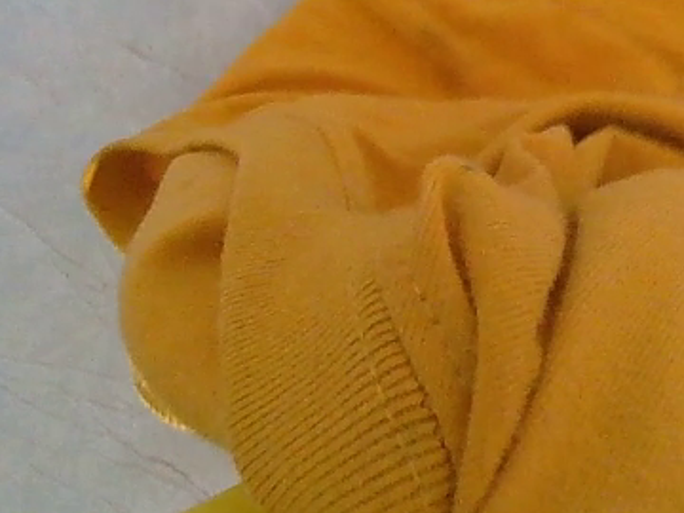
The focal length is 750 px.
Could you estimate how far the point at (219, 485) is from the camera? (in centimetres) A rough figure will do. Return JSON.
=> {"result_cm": 28}
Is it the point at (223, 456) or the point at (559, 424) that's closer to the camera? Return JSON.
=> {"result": "point at (559, 424)"}
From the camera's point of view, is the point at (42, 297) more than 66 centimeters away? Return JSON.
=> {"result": false}
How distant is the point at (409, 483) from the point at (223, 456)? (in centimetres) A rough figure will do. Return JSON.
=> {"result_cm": 21}
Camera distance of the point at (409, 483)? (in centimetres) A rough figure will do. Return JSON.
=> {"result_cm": 8}
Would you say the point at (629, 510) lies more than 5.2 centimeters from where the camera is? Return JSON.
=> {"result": true}
